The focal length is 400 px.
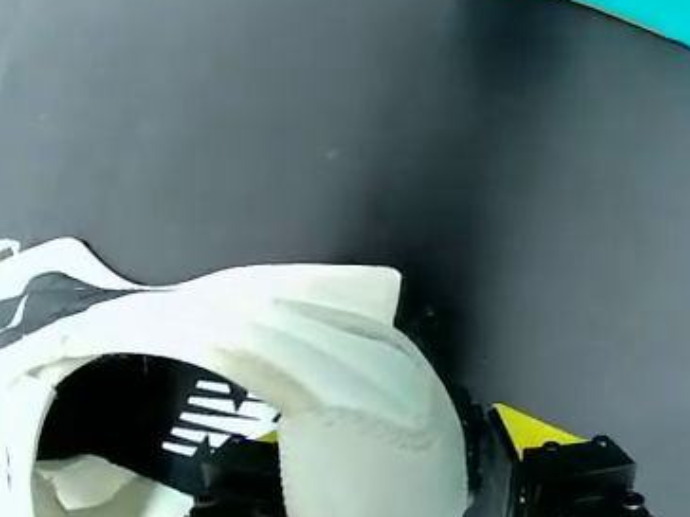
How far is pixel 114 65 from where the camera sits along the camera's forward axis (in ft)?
0.537

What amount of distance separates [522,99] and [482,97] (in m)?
0.017

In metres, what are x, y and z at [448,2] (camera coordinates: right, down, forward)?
(0.040, -0.114, 0.146)

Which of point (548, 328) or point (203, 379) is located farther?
point (548, 328)

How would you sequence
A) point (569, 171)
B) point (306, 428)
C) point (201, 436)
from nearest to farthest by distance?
1. point (306, 428)
2. point (201, 436)
3. point (569, 171)

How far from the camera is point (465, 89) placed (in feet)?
0.482

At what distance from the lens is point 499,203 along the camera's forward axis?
0.147 metres

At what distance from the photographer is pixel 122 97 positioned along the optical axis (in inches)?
6.42

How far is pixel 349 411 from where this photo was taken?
0.073 meters

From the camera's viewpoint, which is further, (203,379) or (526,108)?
(526,108)

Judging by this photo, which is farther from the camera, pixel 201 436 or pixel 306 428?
pixel 201 436

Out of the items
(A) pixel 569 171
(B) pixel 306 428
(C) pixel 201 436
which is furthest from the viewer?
(A) pixel 569 171

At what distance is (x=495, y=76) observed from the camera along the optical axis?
0.145 metres

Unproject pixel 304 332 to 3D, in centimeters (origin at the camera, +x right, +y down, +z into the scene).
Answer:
(-1.0, 1.7, 9.2)

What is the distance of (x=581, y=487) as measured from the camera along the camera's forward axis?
6.3 cm

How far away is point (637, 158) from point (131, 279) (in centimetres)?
23.5

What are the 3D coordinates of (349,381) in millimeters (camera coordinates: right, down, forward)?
(0, 26, 81)

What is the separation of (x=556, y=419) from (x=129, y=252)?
204mm

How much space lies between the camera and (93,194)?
165 millimetres

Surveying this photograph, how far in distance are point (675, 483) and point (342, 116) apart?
0.261m

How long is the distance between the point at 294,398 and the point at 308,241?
8.8 cm

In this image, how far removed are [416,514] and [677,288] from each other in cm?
16.2

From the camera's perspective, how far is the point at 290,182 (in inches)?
6.10
